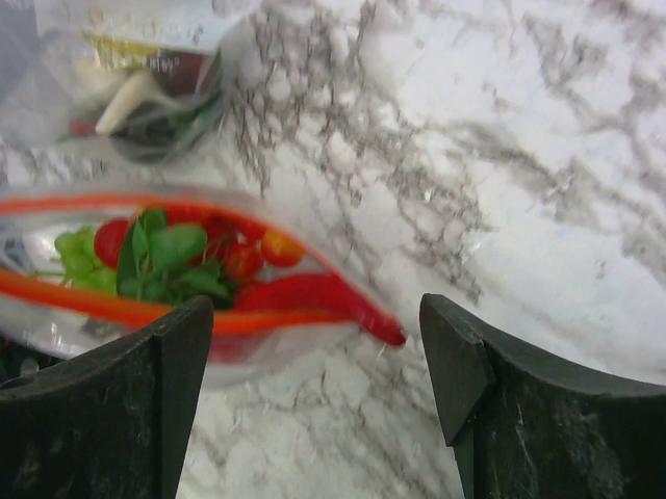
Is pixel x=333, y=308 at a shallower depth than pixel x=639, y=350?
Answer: yes
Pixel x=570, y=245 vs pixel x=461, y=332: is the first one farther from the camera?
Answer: yes
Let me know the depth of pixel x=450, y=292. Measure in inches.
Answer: 12.1 inches
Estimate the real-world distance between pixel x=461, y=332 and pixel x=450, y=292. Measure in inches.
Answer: 8.3 inches
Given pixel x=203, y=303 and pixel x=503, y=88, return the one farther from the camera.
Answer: pixel x=503, y=88
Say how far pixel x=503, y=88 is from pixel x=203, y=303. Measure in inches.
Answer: 11.0 inches
